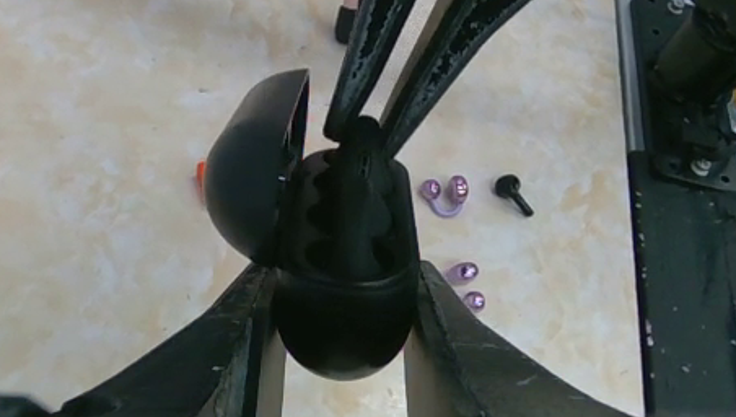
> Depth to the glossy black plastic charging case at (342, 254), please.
Close to 111 millimetres.
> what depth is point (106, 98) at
I'd say 439 millimetres.
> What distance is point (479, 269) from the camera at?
Estimated at 440 millimetres.
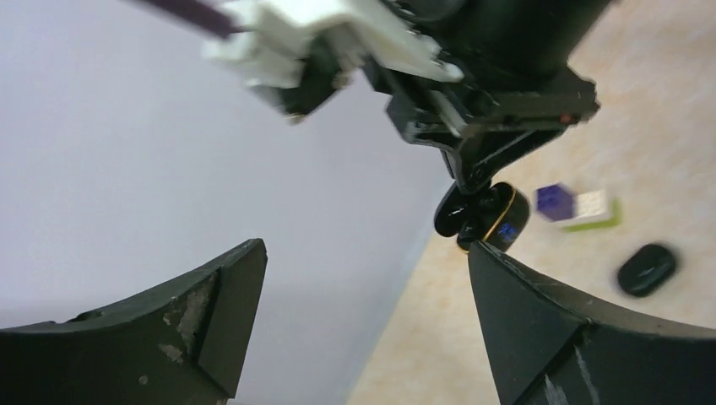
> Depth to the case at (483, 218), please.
Close to 231 millimetres.
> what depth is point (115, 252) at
I'd say 561 millimetres.
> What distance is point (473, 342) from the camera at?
Estimated at 547 millimetres.
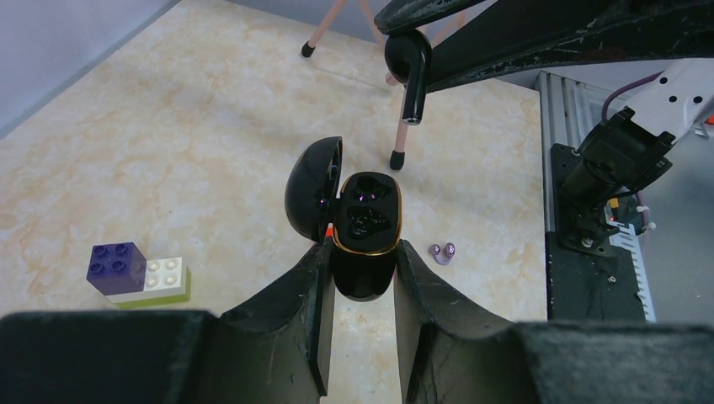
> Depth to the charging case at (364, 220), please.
Close to 125 millimetres.
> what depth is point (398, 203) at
I'd say 134 millimetres.
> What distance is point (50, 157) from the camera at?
Estimated at 449 millimetres.
